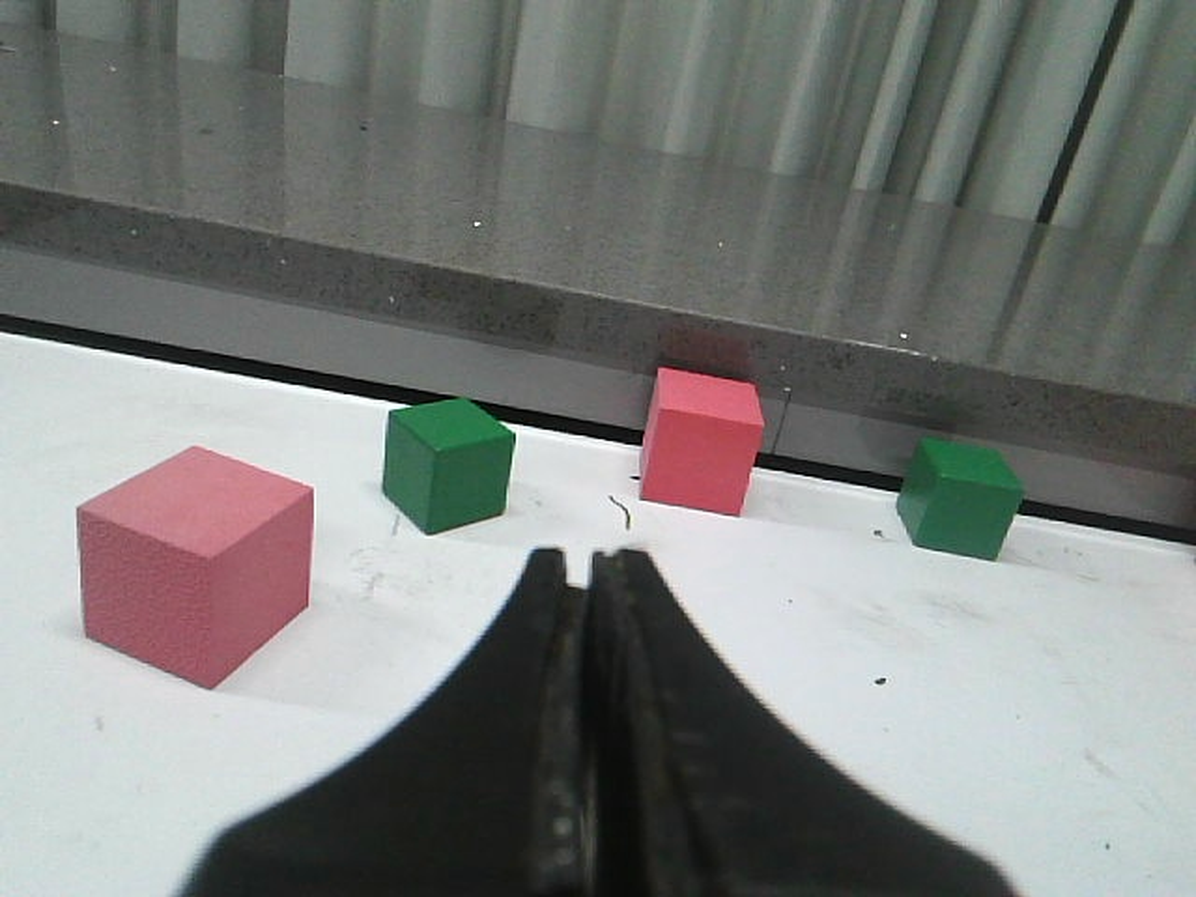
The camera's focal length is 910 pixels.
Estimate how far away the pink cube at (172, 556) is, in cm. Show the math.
Actual size ≈ 9.3 cm
Edge pixels: (76, 521), (305, 604)
Apparent size = √((305 − 76)² + (604 − 521)²) = 244 px
Depth = focal length × actual size ÷ apparent size = 910 × 9.3 ÷ 244 = 34.7 cm
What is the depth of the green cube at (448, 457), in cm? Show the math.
Actual size ≈ 6.7 cm
Edge pixels: (448, 400), (448, 527)
Apparent size = 527 − 400 = 127 px
Depth = focal length × actual size ÷ apparent size = 910 × 6.7 ÷ 127 = 48.0 cm
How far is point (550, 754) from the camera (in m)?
0.073
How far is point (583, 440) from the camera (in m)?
0.587
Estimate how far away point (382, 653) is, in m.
0.378
